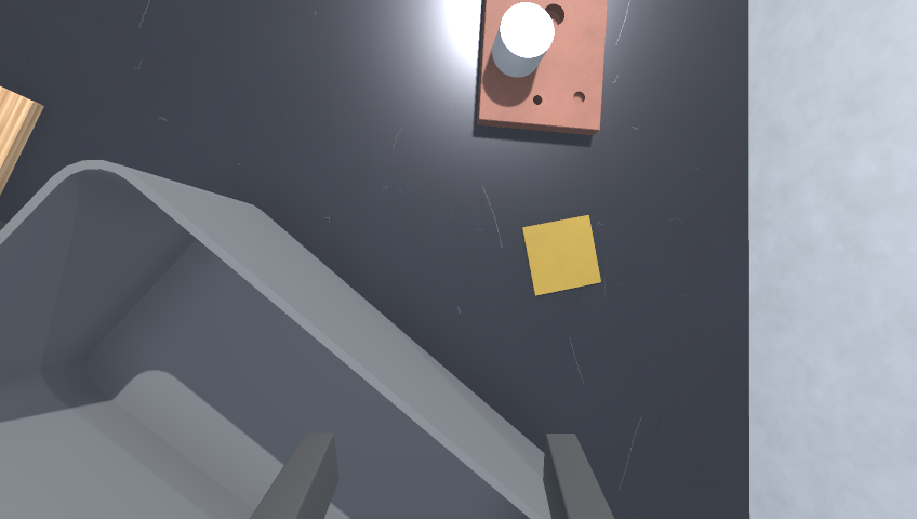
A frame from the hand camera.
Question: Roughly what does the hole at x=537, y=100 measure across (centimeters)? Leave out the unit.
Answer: 0.7

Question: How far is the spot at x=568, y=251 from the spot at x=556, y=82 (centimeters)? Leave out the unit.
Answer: 12.9

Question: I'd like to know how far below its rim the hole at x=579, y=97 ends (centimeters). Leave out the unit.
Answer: 0.4

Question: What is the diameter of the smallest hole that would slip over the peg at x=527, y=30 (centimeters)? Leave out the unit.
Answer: 3.7

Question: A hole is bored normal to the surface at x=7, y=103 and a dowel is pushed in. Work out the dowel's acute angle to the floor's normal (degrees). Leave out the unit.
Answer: 0

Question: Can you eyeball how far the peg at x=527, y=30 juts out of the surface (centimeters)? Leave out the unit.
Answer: 3.2

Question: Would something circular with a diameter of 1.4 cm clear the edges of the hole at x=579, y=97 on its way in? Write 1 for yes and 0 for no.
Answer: 0

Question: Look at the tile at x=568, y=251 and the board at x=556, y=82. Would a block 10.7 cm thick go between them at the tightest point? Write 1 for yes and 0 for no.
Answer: 0

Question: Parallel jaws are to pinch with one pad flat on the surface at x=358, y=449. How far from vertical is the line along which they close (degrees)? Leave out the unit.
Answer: 0

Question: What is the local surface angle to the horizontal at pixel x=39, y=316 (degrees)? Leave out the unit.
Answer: 90

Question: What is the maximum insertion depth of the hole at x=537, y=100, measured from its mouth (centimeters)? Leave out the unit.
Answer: 1.2

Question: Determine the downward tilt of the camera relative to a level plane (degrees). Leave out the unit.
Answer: 85

